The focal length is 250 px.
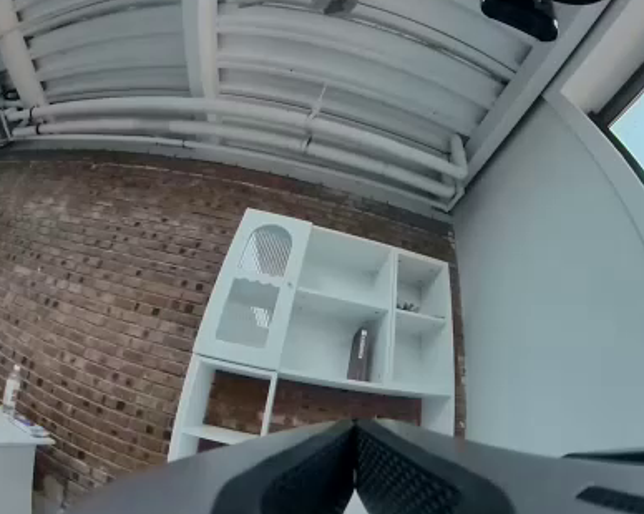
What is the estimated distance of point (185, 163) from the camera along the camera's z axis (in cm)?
171.2

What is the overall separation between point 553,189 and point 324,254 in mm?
1185

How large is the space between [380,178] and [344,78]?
0.696 meters

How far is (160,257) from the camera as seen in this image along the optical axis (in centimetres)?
128.5

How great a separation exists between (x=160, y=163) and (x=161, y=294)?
1.078m

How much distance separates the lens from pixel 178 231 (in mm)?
1393

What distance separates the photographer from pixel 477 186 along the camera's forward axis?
5.138ft

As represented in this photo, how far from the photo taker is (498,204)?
1300 millimetres

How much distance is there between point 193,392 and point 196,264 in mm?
740

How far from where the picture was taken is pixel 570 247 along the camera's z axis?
77.2 cm

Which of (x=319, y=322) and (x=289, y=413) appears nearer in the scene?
(x=289, y=413)

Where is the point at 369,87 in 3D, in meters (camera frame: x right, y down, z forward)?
(0.281, -1.116, 1.487)

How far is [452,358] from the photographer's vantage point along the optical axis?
0.900 m

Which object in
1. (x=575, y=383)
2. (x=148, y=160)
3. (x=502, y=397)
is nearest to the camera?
(x=575, y=383)

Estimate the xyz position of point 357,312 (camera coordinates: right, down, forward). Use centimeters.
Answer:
(15.2, 23.8, 104.3)

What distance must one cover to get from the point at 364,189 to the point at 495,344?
1.295m

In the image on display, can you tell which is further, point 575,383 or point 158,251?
point 158,251

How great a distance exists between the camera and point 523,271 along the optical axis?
1008 millimetres

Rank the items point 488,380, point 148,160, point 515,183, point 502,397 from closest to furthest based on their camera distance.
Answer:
point 502,397, point 488,380, point 515,183, point 148,160

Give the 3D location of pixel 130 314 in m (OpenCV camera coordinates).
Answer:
(-0.971, 0.256, 1.094)

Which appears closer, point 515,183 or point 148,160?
point 515,183

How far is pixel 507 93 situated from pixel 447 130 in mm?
475

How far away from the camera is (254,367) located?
0.773 metres
